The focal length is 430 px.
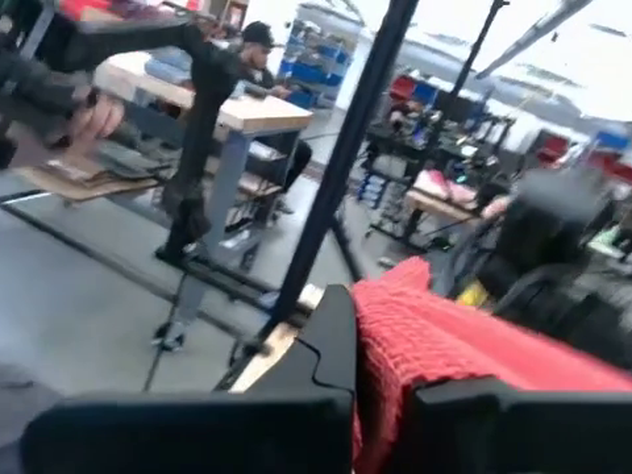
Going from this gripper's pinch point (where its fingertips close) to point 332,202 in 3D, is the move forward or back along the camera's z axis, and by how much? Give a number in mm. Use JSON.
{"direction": "forward", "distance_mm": 605}

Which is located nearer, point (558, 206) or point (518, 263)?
point (558, 206)

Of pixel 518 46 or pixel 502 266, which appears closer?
pixel 502 266

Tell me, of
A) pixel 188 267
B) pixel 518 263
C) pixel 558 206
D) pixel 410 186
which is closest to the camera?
pixel 558 206

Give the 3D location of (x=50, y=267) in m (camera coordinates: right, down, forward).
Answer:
(-1.181, 0.138, 1.869)

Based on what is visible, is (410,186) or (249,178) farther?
(410,186)

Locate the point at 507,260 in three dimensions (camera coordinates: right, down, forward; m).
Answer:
(0.165, 0.020, 0.373)

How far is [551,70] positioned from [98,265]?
451.0cm

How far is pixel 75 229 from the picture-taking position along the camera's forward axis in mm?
2206

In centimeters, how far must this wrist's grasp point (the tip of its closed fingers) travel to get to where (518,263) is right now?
30.3

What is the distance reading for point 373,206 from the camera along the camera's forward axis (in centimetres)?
243.9

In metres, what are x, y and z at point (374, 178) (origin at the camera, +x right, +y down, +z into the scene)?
(0.316, -0.319, 2.341)

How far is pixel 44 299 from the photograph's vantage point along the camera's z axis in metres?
1.685

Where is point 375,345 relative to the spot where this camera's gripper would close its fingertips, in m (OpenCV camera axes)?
(0.003, 0.001, -0.034)

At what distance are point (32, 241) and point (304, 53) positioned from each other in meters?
3.385

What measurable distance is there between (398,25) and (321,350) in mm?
634

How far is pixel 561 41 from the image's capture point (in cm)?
424.5

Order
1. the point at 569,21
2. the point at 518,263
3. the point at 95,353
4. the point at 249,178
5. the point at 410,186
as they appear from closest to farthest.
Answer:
the point at 518,263, the point at 95,353, the point at 249,178, the point at 410,186, the point at 569,21

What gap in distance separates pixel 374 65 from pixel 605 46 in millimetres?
4721

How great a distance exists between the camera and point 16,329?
1503 millimetres

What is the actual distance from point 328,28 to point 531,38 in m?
1.996

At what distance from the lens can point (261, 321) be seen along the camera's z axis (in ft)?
2.576

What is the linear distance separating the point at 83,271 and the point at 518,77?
440.7cm

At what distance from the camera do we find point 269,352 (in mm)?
711

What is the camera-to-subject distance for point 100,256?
2.086 m

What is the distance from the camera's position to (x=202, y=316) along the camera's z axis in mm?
1949

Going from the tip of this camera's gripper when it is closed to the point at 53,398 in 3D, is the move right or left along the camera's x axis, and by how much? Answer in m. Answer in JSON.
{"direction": "left", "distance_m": 0.356}
